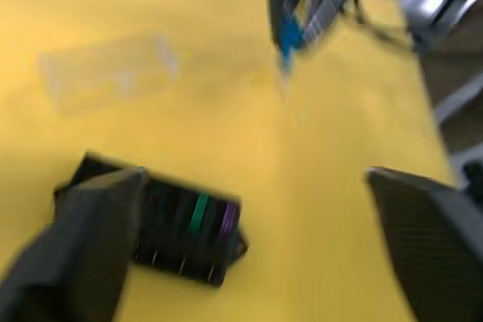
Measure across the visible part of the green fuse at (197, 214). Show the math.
True size ≈ 2.3 cm
Endpoints: (192, 232), (205, 193)
Size in the image = sqrt((205 - 192)^2 + (232 - 193)^2) = 41 px
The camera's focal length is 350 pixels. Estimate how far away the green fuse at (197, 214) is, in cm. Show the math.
Distance = focal length * true size / size in the image = 350 * 2.3 / 41 = 19.6 cm
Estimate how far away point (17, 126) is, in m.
0.225
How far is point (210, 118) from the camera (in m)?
0.264
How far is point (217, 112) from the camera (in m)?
0.269
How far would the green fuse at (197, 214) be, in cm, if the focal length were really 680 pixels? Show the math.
Distance = focal length * true size / size in the image = 680 * 2.3 / 41 = 38.1 cm
